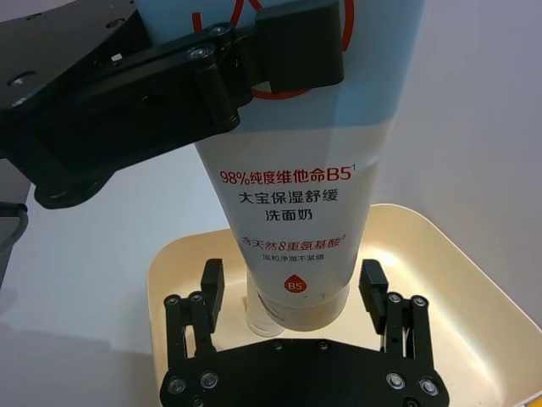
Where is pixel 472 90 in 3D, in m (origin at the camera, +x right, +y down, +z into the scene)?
(0.214, -0.121, 0.353)

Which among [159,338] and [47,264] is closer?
[159,338]

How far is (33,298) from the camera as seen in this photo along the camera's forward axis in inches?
14.99

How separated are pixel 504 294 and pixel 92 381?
1.386 feet

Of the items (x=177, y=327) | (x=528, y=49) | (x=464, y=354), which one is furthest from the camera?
(x=464, y=354)

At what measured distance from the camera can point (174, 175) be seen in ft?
1.818

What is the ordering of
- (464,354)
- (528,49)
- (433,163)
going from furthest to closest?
(433,163), (464,354), (528,49)

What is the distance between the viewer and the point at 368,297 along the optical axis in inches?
6.07

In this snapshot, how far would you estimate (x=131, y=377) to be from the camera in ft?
1.048

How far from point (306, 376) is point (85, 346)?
12.72 inches

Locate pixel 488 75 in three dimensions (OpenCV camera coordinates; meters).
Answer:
(0.219, -0.131, 0.335)

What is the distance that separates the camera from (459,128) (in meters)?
0.374

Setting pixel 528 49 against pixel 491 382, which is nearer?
pixel 528 49

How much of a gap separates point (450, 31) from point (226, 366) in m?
0.413

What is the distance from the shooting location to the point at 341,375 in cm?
11.0

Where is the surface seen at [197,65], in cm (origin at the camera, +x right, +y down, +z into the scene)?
(-1.7, -3.1, 7.3)

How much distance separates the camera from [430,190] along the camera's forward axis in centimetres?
42.4

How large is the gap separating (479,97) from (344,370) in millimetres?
348

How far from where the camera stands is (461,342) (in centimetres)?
38.0

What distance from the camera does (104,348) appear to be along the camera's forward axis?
1.115 feet

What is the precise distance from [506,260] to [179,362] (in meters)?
0.357

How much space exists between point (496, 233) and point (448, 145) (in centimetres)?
11.2
